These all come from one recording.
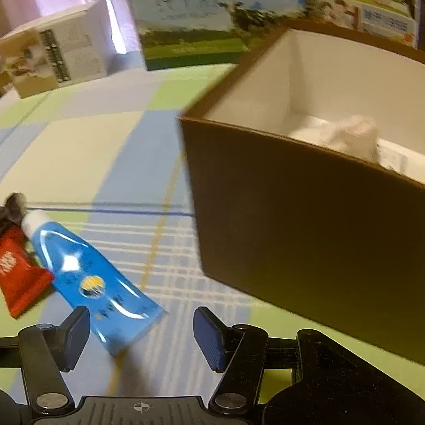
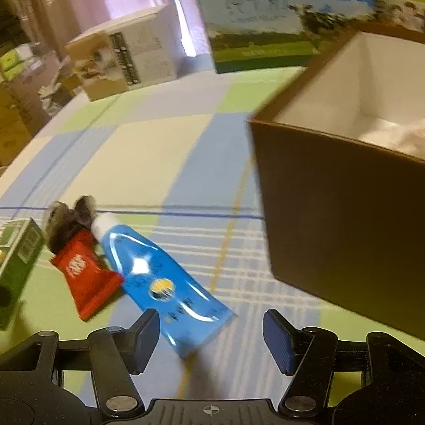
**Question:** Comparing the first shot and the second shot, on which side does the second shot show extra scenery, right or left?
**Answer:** Left.

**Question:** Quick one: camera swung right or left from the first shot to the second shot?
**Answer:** Left.

